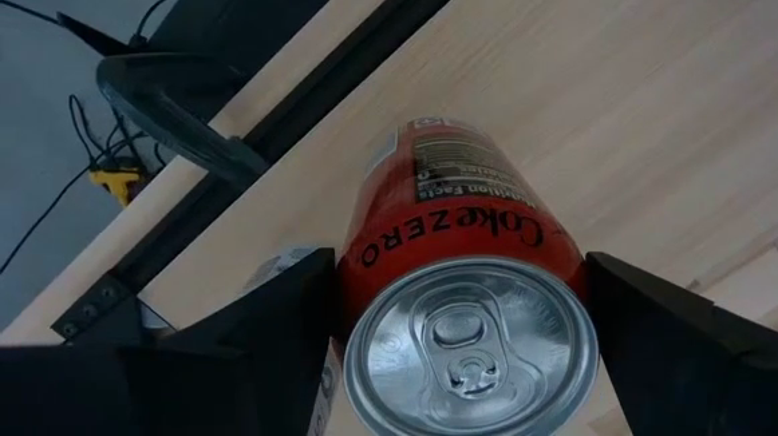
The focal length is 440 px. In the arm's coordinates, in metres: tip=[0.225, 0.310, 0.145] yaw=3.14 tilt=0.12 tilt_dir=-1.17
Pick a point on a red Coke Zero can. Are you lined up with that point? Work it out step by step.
Red Coke Zero can: at (461, 304)
Going straight down, the gripper lands at: (471, 275)
Offset right in the picture ≈ -0.003 m
Offset up in the picture ≈ 0.005 m, ignoring height (the point only appears below the landing spot because of the viewpoint)
Picture right, in the arm's axes = (cos(yaw), sin(yaw)) = (cos(3.14), sin(3.14)) = (-1.000, 0.002)
Picture up, in the arm's axes = (-sin(yaw), cos(yaw)) = (-0.002, -1.000)
Move = offset right × picture right + offset up × picture up = -0.003 × (-1.000, 0.002) + 0.005 × (-0.002, -1.000) = (0.003, -0.005) m
New position = tip + move = (0.225, 0.310) + (0.003, -0.005) = (0.228, 0.305) m
Length of the move = √(0.003² + (-0.005)²) = 0.006 m
Lined up (within 0.02 m)? 0.006 < 0.02, so yes
